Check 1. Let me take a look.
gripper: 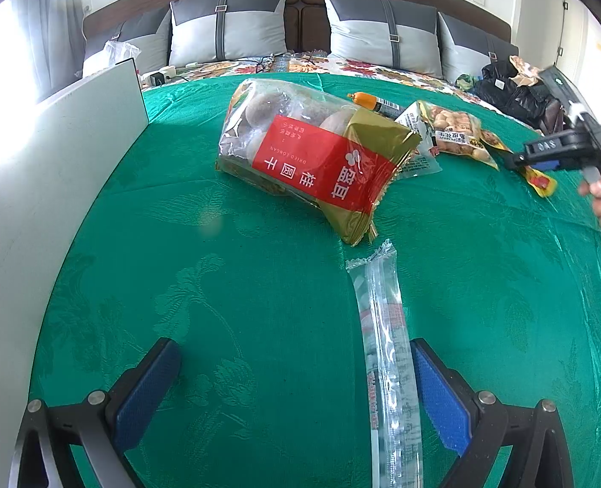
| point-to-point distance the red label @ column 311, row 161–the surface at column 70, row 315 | 16.5cm |
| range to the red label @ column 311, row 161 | 12.3cm |
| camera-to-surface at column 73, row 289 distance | 11.8cm |
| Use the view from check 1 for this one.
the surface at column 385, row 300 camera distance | 10.8cm |
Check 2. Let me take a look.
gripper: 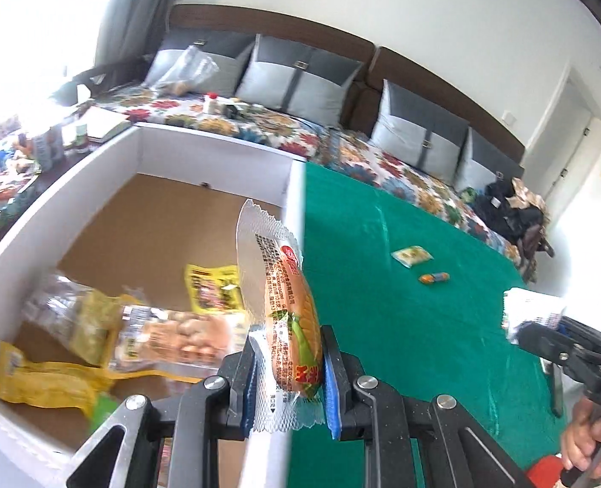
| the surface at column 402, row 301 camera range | 41.1cm |
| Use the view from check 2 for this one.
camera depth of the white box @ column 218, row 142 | 39.9cm |
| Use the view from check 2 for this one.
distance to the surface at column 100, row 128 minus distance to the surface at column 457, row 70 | -54.4cm |
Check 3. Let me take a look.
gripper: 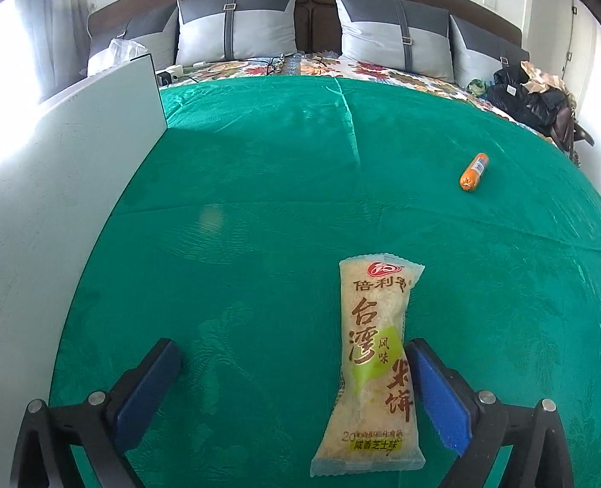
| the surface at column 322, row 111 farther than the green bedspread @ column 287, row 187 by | 9.9cm |
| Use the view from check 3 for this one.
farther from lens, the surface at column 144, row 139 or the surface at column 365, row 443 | the surface at column 144, row 139 |
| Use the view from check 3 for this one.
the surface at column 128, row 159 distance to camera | 18.7cm |
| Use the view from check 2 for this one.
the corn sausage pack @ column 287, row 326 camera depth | 9.6cm |
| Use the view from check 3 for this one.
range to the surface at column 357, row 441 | 7.0cm |
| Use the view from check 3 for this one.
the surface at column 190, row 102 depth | 32.1cm |
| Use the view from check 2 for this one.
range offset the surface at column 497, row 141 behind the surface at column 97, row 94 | 36.9cm |
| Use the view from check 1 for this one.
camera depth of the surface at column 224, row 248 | 14.2cm |
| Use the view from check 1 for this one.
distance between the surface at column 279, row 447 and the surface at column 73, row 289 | 15.2cm |
